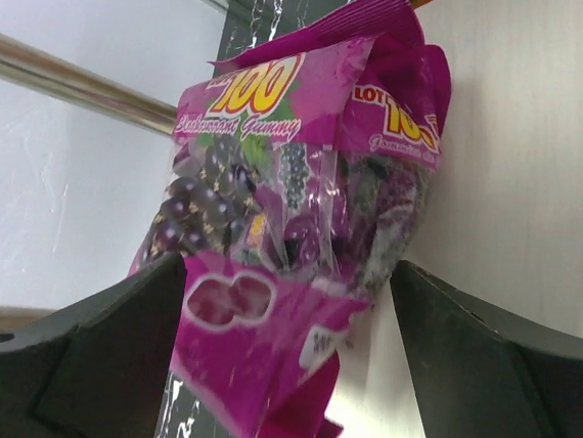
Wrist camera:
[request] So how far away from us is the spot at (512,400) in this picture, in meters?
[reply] 0.069 meters
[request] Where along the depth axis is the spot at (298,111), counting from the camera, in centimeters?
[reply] 14.0 centimeters
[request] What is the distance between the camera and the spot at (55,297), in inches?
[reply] 17.7 inches
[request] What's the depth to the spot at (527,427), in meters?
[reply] 0.066 meters
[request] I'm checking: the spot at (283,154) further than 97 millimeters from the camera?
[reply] yes
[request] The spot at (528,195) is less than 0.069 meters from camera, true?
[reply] no
